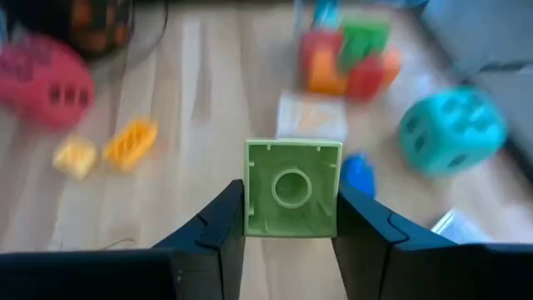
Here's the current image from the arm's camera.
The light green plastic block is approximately 3.1 cm in width.
